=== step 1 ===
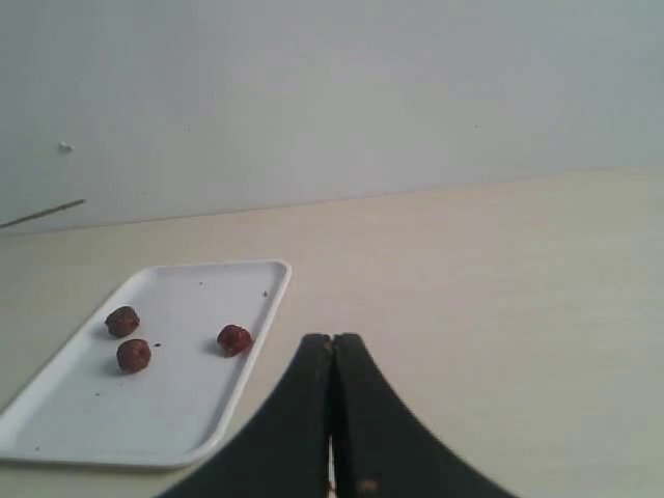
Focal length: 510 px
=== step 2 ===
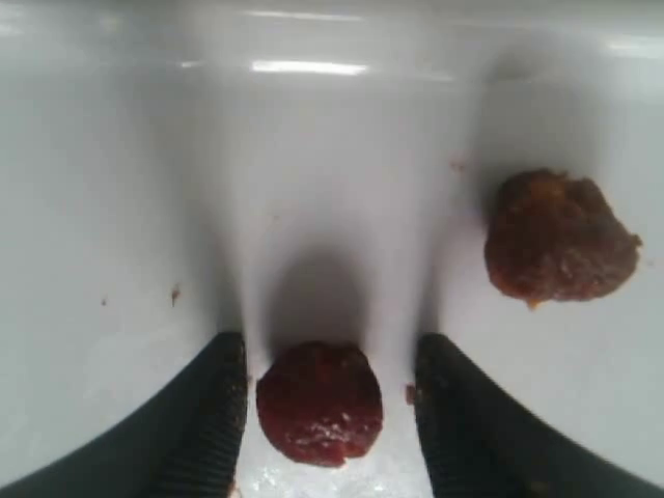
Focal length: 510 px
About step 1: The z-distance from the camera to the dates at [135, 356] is 0.438 m.
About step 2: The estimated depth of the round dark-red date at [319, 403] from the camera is 0.102 m.
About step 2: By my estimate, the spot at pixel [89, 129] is 0.109 m from the camera.
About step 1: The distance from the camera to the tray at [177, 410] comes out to 0.395 m.
